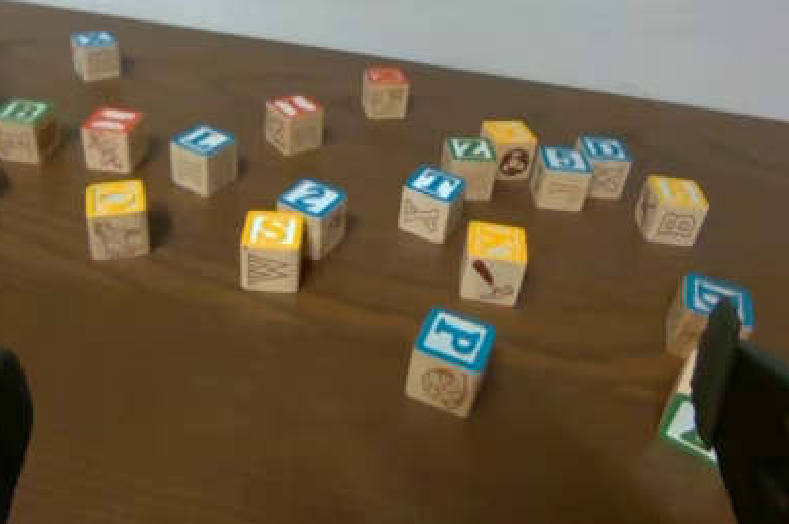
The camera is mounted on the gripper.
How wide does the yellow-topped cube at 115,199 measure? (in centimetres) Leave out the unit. 2.9
